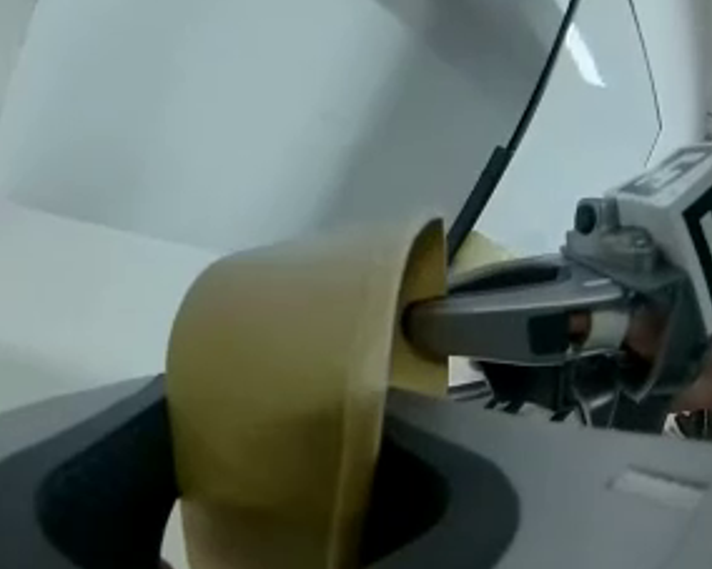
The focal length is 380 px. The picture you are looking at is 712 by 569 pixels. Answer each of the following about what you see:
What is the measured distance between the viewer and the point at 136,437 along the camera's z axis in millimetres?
84

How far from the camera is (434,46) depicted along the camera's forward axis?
0.844 meters

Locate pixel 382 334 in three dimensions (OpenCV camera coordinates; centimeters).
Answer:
(0.6, 1.1, 8.4)

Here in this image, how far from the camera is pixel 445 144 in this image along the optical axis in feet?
3.489

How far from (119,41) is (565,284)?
66.7 cm

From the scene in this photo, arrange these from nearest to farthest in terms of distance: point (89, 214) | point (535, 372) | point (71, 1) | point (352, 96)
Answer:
point (535, 372), point (71, 1), point (89, 214), point (352, 96)

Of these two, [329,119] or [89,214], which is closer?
[89,214]

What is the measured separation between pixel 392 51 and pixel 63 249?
0.789 metres

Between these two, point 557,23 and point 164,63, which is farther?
point 557,23

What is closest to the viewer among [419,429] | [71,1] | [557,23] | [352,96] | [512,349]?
[419,429]

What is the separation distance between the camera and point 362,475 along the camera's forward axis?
0.086m

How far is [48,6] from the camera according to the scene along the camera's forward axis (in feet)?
1.061

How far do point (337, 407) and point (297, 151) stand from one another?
0.784m

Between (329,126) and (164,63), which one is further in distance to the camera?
(329,126)

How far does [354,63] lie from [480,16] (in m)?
0.411

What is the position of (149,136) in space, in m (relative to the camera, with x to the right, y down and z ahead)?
(-0.368, -0.263, 0.577)

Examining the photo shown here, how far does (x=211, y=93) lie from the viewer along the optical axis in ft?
1.968

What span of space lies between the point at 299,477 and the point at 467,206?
76.4cm

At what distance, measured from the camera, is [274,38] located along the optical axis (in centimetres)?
60.7

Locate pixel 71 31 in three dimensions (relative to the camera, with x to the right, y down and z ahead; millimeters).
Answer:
(-431, -391, 389)

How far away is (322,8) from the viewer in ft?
2.048

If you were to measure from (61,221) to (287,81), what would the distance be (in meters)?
0.508

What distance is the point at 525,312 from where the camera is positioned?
178 millimetres
